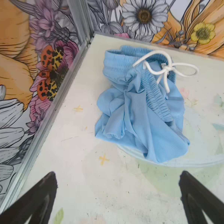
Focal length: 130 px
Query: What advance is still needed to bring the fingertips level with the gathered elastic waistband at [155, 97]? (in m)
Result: 0.168 metres
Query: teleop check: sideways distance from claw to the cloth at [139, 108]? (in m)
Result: 0.042 metres to the right
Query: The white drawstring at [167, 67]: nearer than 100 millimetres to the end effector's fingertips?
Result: no
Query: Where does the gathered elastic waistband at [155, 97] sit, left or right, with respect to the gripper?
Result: right
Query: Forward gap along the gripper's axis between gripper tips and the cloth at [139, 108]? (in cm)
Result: 15.1 centimetres
